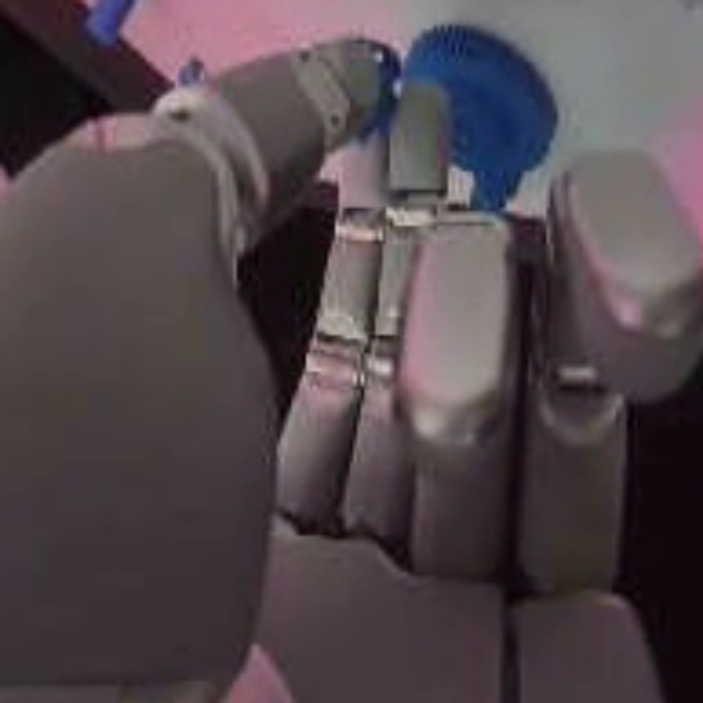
From this vantage point, how far off is the toothed gear at (489,100) (mm)? A rough figure will do. Format: JSON
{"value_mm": 156}
Any idea how far the toothed gear at (489,100) is from the surface at (307,34) (mm)? A rough figure will do. Format: JSON
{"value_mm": 91}
So how far is the surface at (468,103) from the surface at (504,45) (mm)? A rough figure will do. Format: JSON
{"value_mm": 20}
Check which of the surface at (468,103) and the surface at (307,34) is farther from the camera. Format: JSON
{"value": "surface at (307,34)"}
How much more distant than the surface at (573,34) is the surface at (264,30) (mm)? A rough figure will do. Format: JSON
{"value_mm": 83}
Which is at a greater distance from the camera, the surface at (264,23) or the surface at (522,45)? Format: JSON
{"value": "surface at (264,23)"}
I'd like the distance from the camera to the surface at (504,45). Measure in mm. A rough figure will do. Format: JSON
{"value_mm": 146}
